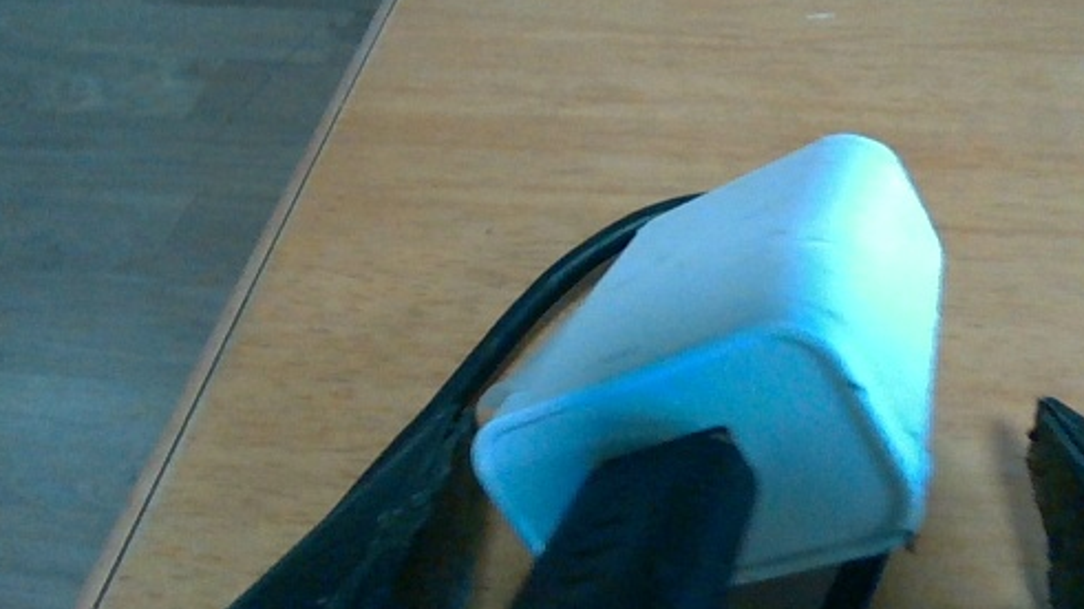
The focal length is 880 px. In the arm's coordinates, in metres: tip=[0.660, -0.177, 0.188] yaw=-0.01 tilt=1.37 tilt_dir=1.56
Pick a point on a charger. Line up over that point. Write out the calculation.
Charger: at (769, 312)
Going straight down, the gripper lands at: (732, 453)
Offset right in the picture ≈ 0.001 m
Offset up in the picture ≈ -0.006 m (as if seen from straight overhead; perspective puts the point's pixel above the landing spot)
Picture right, in the arm's axes = (cos(yaw), sin(yaw)) = (cos(-0.01), sin(-0.01)) = (1.000, -0.010)
Picture up, in the arm's axes = (-sin(yaw), cos(yaw)) = (0.010, 1.000)
Move = offset right × picture right + offset up × picture up = 0.001 × (1.000, -0.010) + (-0.006) × (0.010, 1.000) = (0.001, -0.006) m
New position = tip + move = (0.660, -0.177) + (0.001, -0.006) = (0.661, -0.183) m
Length of the move = √(0.001² + (-0.006)²) = 0.006 m
Lined up to begin with (within 0.02 m)? 0.006 < 0.02, so yes
